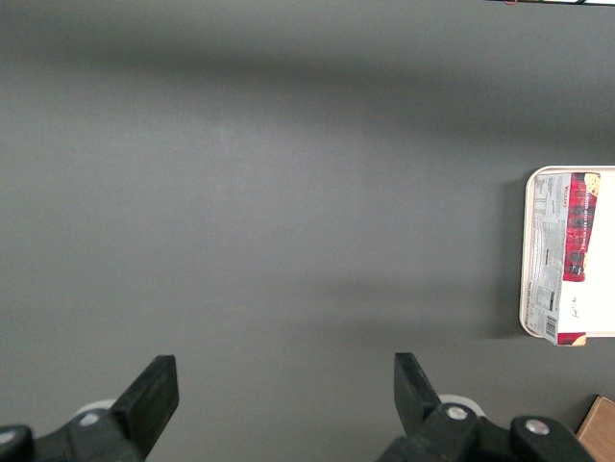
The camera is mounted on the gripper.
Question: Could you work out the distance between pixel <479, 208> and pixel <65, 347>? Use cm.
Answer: around 68.4 cm

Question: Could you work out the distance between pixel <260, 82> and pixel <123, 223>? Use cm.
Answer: around 29.6 cm

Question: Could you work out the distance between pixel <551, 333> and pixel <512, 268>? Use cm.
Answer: around 10.8 cm

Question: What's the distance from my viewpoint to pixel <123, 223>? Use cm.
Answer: around 56.5 cm

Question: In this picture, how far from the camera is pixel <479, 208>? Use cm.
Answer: around 57.6 cm

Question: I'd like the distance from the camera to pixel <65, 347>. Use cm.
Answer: around 58.5 cm

